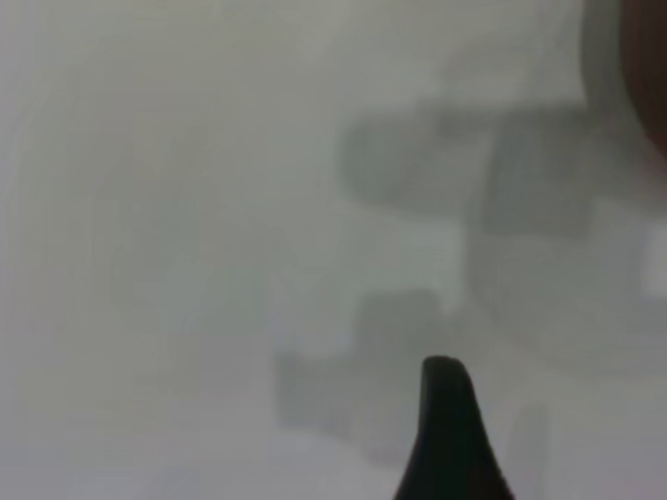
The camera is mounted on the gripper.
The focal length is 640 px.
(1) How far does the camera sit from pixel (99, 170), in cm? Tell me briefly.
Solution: Pixel (99, 170) sits 23.3cm from the camera.
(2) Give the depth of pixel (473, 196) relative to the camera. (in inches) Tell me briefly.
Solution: Seen from the camera, pixel (473, 196) lies at a depth of 8.1in.
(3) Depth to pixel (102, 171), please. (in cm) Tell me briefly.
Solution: From the viewpoint of this photo, pixel (102, 171) is 23.3cm away.
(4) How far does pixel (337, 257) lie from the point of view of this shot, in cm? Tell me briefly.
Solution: From where the picture was taken, pixel (337, 257) is about 21.9cm away.
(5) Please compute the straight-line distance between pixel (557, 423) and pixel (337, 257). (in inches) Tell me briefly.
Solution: Between pixel (557, 423) and pixel (337, 257), the distance is 3.6in.
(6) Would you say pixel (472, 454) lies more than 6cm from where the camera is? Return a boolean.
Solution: true
